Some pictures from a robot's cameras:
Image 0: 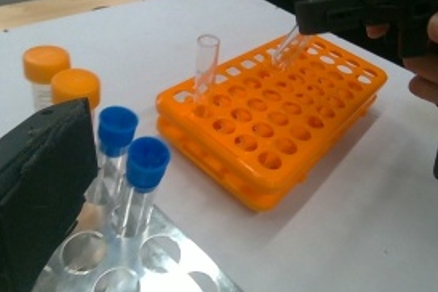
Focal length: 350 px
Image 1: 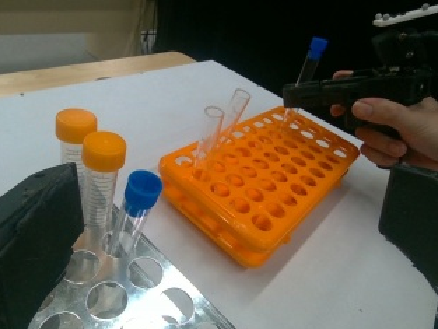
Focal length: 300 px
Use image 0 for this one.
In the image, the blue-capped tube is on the left.
